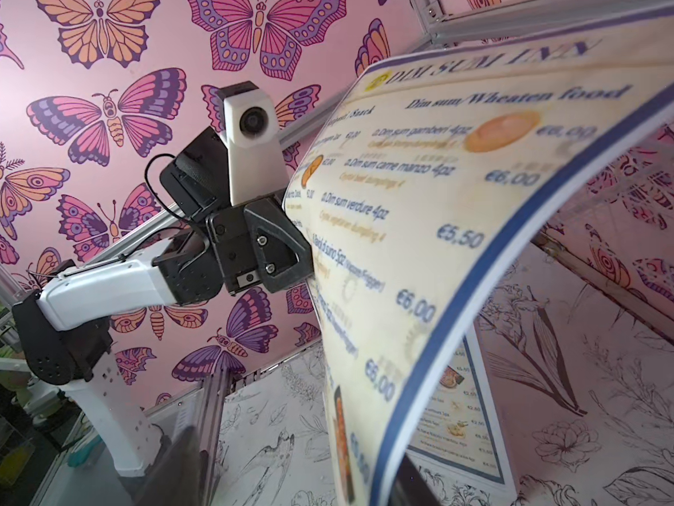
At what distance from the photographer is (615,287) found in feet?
2.10

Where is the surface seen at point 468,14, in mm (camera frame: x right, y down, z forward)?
(191, -332, 589)

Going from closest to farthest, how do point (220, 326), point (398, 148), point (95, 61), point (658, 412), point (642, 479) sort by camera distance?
point (398, 148) < point (642, 479) < point (658, 412) < point (95, 61) < point (220, 326)

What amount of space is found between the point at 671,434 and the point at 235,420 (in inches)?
26.19

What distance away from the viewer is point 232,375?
0.96m

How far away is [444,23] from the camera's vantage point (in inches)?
25.54

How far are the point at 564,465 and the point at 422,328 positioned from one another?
1.693 ft

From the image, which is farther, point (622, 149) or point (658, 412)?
point (658, 412)

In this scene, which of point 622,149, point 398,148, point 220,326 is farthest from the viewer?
point 220,326

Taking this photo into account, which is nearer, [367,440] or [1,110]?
[367,440]

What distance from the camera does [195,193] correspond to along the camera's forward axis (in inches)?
13.43

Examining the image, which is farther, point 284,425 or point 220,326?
point 220,326

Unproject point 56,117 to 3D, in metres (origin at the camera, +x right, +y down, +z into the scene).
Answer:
(-0.551, -0.247, 0.672)

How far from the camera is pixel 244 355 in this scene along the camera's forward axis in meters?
0.95

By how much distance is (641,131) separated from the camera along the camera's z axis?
0.07 m

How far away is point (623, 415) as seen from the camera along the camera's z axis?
1.656 feet

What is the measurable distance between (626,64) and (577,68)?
0.01m

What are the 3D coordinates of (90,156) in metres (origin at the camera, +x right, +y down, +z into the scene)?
(-0.503, -0.182, 0.711)

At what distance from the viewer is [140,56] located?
65.7cm

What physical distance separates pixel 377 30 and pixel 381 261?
71.6cm

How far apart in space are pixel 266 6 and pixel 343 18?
14.1cm

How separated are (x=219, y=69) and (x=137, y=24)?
0.537 feet

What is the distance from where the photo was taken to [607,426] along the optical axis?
50.3 cm
